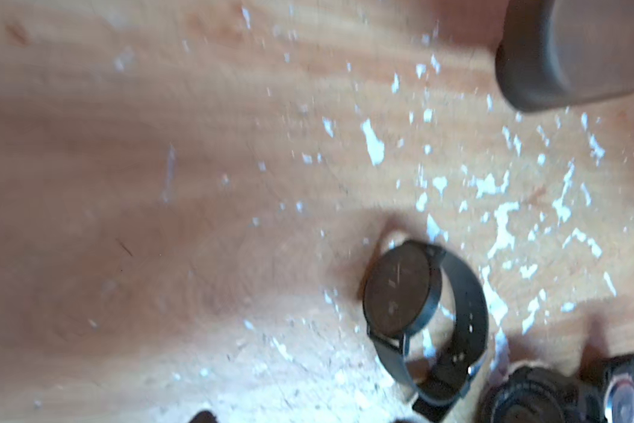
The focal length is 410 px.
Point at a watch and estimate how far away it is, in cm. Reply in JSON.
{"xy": [406, 276], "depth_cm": 17.6}
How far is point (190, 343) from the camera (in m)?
0.16
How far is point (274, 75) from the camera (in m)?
0.18
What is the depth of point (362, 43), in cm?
20.1
